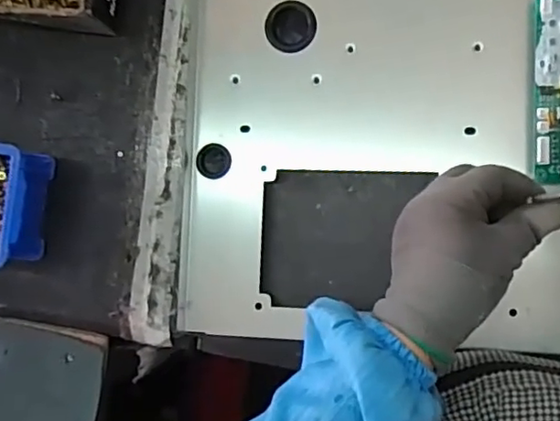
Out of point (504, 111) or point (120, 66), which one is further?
point (120, 66)

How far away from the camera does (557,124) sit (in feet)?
1.333

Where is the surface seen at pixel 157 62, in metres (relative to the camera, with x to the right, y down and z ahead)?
(-0.103, -0.130, 0.524)

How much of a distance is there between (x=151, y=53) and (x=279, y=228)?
0.193 m

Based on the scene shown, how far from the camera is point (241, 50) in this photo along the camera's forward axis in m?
0.489

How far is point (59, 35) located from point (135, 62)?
7.1cm

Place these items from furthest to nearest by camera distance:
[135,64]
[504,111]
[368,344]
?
[135,64]
[504,111]
[368,344]

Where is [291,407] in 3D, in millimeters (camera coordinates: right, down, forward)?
(8, 107, 329)

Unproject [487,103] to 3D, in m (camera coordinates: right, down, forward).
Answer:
(0.163, -0.084, 0.442)

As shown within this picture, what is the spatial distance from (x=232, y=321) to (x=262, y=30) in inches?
9.31

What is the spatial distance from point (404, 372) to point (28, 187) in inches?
13.85

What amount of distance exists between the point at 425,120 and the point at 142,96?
0.806 feet

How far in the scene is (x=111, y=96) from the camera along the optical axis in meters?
0.534

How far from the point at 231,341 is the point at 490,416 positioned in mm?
231

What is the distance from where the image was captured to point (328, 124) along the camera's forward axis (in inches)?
18.65

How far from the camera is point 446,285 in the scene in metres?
0.337

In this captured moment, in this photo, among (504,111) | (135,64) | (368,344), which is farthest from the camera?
(135,64)

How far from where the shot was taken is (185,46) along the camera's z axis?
0.514 metres

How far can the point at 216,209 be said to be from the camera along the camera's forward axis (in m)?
0.485

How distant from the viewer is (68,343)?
538mm

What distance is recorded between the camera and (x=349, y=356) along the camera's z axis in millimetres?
312

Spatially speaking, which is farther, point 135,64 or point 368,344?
point 135,64

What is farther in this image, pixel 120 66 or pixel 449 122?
pixel 120 66
